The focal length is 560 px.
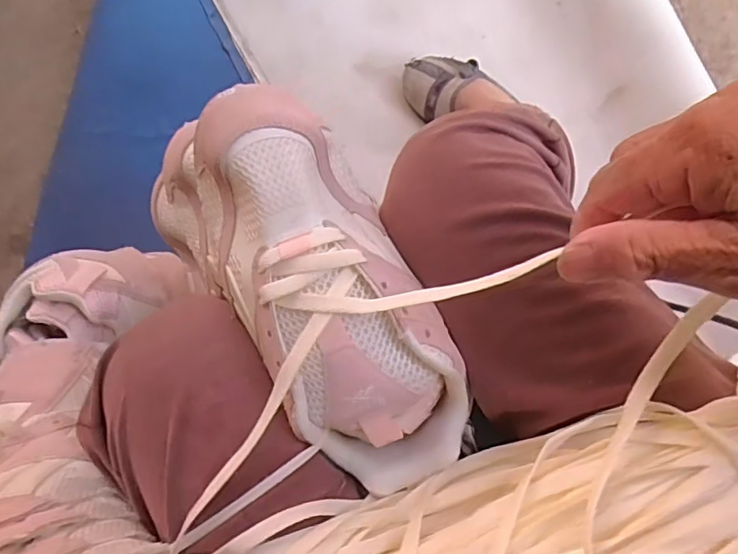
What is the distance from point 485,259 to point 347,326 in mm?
80

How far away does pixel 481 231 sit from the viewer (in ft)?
0.940

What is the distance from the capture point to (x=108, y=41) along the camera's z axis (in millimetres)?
756

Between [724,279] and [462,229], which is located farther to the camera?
[462,229]

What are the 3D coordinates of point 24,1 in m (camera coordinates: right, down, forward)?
(-0.516, -0.412, 0.833)

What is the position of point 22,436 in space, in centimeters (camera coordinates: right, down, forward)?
(-22.0, 10.1, 35.2)

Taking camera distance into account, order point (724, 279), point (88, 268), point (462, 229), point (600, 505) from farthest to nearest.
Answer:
point (88, 268), point (462, 229), point (600, 505), point (724, 279)

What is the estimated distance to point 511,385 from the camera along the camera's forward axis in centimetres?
28.8

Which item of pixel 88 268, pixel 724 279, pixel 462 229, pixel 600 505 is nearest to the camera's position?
pixel 724 279

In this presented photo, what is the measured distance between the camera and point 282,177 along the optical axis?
0.271 metres

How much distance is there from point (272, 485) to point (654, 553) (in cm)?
17.9

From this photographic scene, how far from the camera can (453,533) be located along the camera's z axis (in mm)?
273

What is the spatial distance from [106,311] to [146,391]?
16.4 centimetres

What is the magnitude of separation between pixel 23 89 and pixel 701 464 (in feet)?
3.000

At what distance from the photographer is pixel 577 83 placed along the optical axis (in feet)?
2.422

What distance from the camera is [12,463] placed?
1.083 feet

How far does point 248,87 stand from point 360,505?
0.747 ft

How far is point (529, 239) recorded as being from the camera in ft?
0.925

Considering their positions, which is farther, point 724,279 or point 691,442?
point 691,442

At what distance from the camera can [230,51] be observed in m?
0.769

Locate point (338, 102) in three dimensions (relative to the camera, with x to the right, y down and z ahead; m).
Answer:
(-0.041, -0.237, 0.756)

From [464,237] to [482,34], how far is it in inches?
23.38

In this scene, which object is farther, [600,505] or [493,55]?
[493,55]
